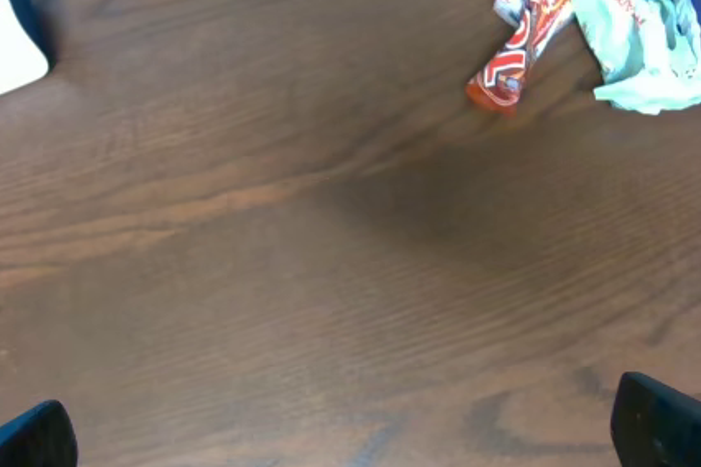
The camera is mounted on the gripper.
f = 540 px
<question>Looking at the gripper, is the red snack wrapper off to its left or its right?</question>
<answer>right</answer>
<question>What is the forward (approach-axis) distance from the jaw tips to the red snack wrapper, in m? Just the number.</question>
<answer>0.337</answer>
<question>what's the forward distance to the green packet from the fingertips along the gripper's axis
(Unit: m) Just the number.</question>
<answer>0.315</answer>
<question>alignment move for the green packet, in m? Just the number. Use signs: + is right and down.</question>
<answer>[0.220, -0.033]</answer>
